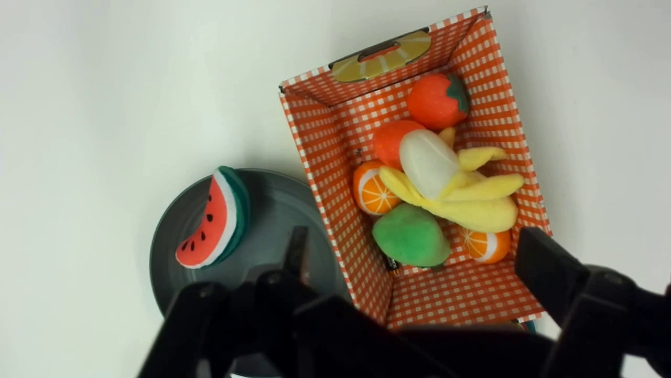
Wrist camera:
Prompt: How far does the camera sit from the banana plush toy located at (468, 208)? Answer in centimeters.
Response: 33.0 cm

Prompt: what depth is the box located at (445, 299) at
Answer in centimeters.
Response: 38.9 cm

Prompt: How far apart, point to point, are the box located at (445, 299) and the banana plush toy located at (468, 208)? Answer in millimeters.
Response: 112 mm

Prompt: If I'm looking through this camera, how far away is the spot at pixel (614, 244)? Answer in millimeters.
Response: 423 mm

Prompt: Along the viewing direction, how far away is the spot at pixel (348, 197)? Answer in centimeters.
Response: 39.8 cm

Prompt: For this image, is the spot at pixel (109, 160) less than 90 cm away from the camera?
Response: yes

